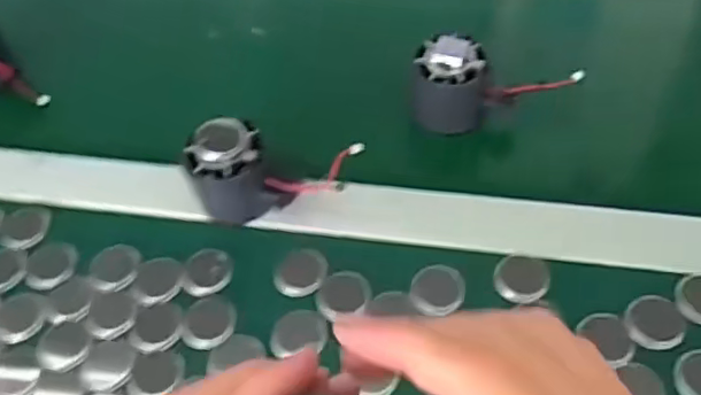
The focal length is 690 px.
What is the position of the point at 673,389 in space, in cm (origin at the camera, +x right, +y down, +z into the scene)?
(17.2, 10.2, 36.9)

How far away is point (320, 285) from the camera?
0.42m

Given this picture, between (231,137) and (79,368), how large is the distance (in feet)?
0.53

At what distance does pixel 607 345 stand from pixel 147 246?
0.929 ft

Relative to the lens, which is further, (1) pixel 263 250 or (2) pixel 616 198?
(2) pixel 616 198

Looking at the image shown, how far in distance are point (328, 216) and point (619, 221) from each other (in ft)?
0.59

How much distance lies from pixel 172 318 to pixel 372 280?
0.12 meters

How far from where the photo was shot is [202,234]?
17.45 inches

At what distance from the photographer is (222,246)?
1.440 feet

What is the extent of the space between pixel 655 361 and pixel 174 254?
0.29m

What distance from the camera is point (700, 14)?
104.6cm

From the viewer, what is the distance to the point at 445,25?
0.76 m

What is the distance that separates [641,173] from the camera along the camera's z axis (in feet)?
4.00

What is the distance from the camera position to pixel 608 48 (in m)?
1.15

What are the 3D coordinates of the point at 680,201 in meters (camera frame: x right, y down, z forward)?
(0.572, 0.007, 1.200)

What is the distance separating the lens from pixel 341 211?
43.8 cm

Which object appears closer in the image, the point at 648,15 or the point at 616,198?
the point at 648,15

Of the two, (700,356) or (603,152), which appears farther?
(603,152)

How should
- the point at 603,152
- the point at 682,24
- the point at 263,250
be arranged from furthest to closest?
the point at 603,152 > the point at 682,24 > the point at 263,250

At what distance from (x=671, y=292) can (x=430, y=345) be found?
26.7 centimetres

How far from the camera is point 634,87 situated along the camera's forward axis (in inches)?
45.49

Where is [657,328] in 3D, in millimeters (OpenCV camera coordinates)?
(172, 73, 387)

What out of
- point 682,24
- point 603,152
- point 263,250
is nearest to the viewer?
point 263,250
